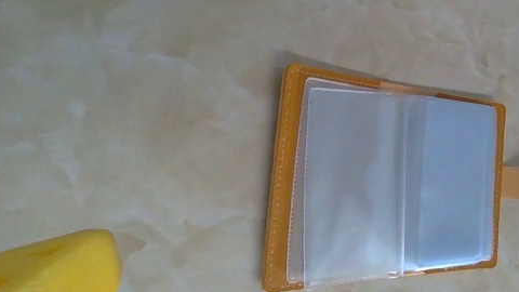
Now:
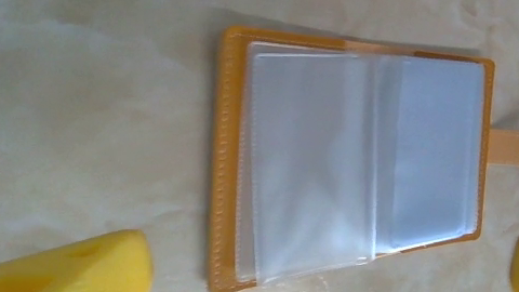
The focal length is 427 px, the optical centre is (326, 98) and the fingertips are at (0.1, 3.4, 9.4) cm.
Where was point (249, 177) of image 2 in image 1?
[301, 191]
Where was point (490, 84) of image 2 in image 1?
[502, 126]
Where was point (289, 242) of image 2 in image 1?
[331, 252]
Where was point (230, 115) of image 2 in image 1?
[288, 136]
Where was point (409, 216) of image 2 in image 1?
[432, 239]
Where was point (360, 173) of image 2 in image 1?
[391, 196]
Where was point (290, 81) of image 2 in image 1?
[336, 112]
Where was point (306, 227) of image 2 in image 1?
[345, 240]
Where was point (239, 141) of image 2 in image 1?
[294, 159]
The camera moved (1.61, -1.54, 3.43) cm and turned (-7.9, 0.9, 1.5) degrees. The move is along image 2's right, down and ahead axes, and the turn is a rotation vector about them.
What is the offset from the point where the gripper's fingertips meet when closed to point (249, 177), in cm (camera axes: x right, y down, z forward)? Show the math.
Same point in image 1: (301, 191)
Lens distortion: small
Without the rotation = (301, 191) rotated by (7.9, -0.9, -1.5) degrees = (296, 132)
Parallax in x = 296 - 249 = 47 px
Pixels from centre = 296 - 326 = -30 px
Depth = (focal length · move right - pixels from centre · move ahead) / parallax = (427 · 1.61 - (-30) · 3.43) / 47 = (687.47 - (-102.9)) / 47 = 790.37 / 47 = 16.8 cm
Right of the camera = (x - centre x) · depth / focal length = (249 - 326) · 16.8 / 427 = -3.0 cm
Down from the camera = (y - centre y) · depth / focal length = (177 - 98) · 16.8 / 427 = 3.1 cm
From the fingertips = (right, down, depth) - fingertips = (-3.0, 3.1, 16.8) - (0.1, 3.4, 9.4) = (-3.1, -0.3, 7.4) cm
Would closing now pinch that exact spot? no
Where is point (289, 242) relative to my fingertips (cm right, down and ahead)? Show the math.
Same point in image 1: (331, 252)
Lens distortion: small
Without the rotation = (331, 252) rotated by (7.9, -0.9, -1.5) degrees = (327, 188)
Parallax in y = 188 - 242 = -54 px
Pixels from centre = 188 - 98 = 90 px
Depth = (focal length · move down - pixels from centre · move ahead) / parallax = (427 · (-1.54) - 90 · 3.43) / (-54) = (-657.58 - 308.7) / (-54) = -966.28 / (-54) = 17.9 cm
Right of the camera = (x - centre x) · depth / focal length = (289 - 326) · 17.9 / 427 = -1.6 cm
Down from the camera = (y - centre y) · depth / focal length = (242 - 98) · 17.9 / 427 = 6.0 cm
From the fingertips = (right, down, depth) - fingertips = (-1.6, 6.0, 17.9) - (0.1, 3.4, 9.4) = (-1.7, 2.6, 8.5) cm
Would closing now pinch that exact spot? no
